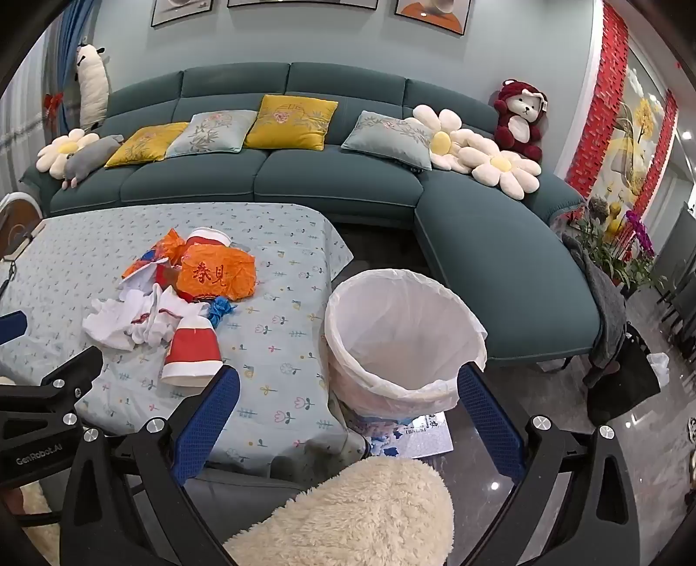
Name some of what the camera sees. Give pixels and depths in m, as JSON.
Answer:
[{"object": "fluffy cream cushion", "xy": [348, 518], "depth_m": 0.152}, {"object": "white liner", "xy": [403, 335], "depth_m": 0.553}, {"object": "pale blue flowered cloth", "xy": [279, 243], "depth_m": 0.529}, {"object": "blue scrap", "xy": [220, 309], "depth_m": 0.368}]

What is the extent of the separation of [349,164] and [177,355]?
101.5 cm

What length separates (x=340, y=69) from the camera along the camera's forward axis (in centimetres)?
118.5

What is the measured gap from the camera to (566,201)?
1.064 metres

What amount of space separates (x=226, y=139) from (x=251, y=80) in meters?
0.558

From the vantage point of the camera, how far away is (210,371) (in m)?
0.277

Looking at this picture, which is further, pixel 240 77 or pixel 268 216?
pixel 240 77

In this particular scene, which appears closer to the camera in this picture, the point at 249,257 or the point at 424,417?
the point at 249,257

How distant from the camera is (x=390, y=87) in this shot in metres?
1.276

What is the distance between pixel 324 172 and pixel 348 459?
99.7 cm

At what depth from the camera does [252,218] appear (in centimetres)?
59.0

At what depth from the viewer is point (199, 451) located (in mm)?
71

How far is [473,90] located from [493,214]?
125.5cm

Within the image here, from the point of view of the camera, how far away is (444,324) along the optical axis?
479mm

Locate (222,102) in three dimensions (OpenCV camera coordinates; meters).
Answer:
(-0.744, -1.116, 1.162)

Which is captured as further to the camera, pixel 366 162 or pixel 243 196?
pixel 366 162

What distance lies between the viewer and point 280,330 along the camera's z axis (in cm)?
37.9

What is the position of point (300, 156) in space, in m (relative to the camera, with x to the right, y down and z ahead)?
(-0.215, -0.600, 1.066)
